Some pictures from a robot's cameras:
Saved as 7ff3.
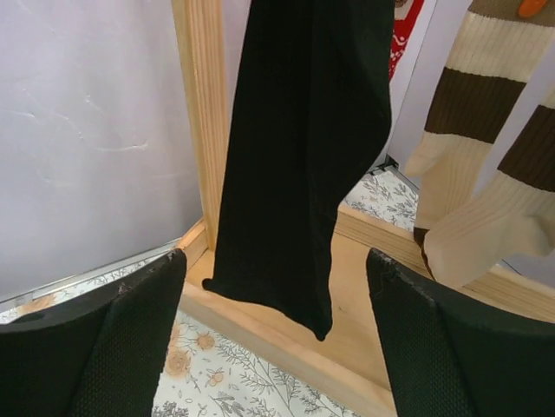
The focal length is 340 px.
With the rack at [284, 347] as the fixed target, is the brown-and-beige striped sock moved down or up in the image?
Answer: Down
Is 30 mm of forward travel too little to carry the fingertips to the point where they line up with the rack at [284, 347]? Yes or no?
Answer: Yes
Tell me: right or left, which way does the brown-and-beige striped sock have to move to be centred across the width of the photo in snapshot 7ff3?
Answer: Left
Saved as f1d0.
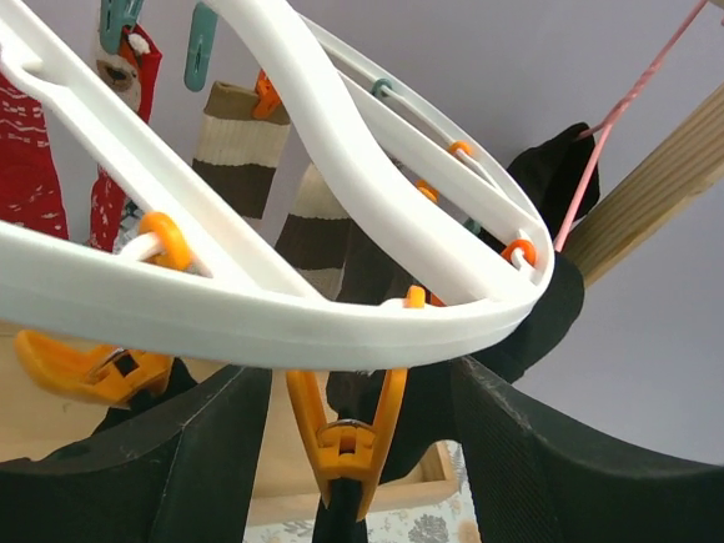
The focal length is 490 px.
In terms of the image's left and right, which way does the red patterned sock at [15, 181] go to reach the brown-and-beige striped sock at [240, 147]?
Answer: Right
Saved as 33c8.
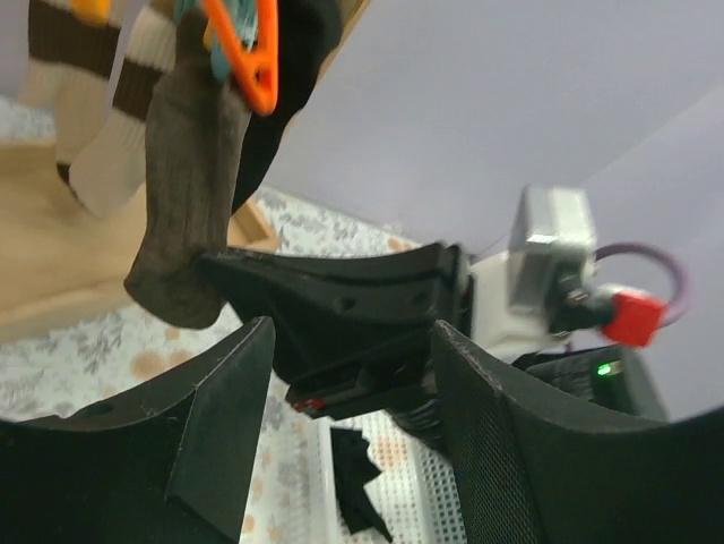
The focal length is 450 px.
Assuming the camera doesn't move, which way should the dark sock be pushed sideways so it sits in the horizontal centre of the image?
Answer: Right
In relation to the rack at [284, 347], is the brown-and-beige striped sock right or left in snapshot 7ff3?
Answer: Right
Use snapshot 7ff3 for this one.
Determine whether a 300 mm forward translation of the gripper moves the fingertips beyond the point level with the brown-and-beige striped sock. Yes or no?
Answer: Yes
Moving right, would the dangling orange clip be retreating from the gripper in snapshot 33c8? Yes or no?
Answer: No
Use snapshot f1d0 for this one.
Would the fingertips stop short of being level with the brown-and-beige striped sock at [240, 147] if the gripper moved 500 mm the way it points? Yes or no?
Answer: No
